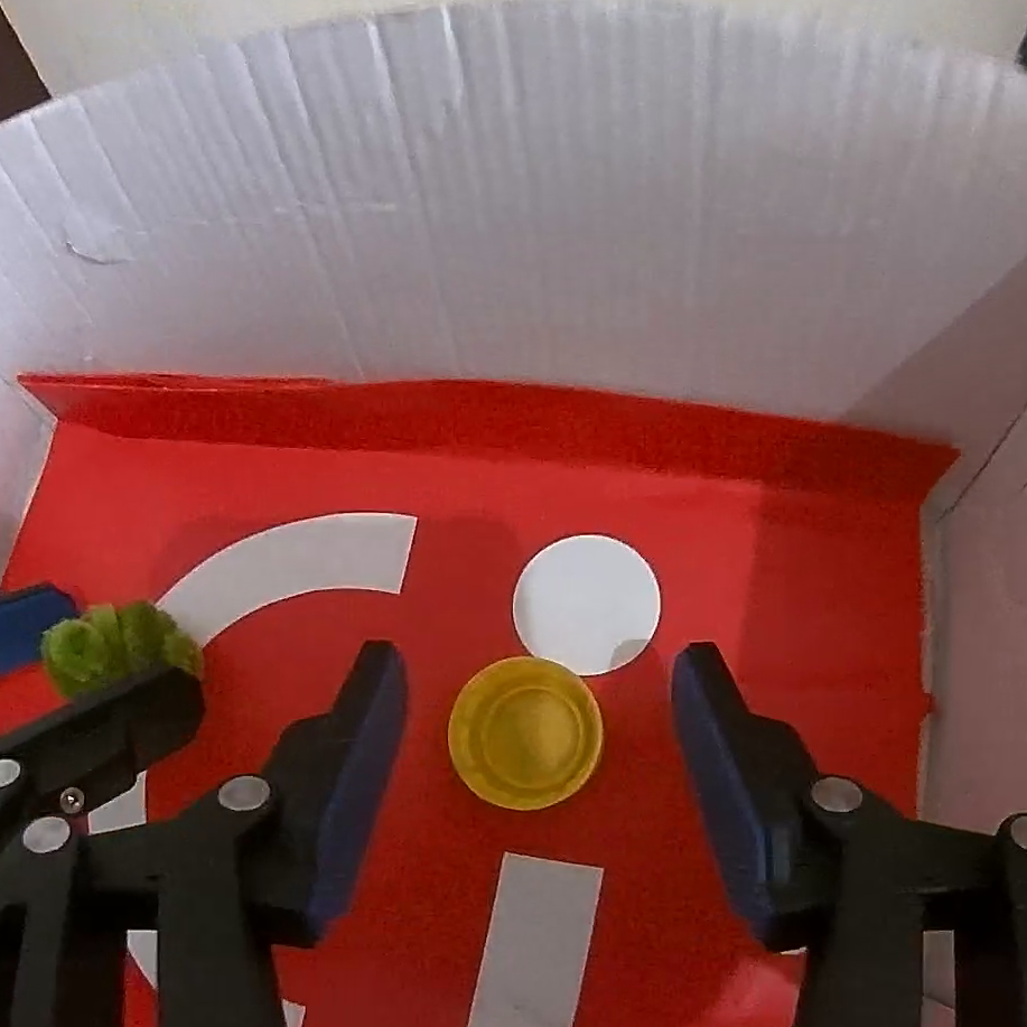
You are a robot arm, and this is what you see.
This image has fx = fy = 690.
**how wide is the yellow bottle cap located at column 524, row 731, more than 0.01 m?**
yep

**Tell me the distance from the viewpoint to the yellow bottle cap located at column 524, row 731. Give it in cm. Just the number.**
13.2

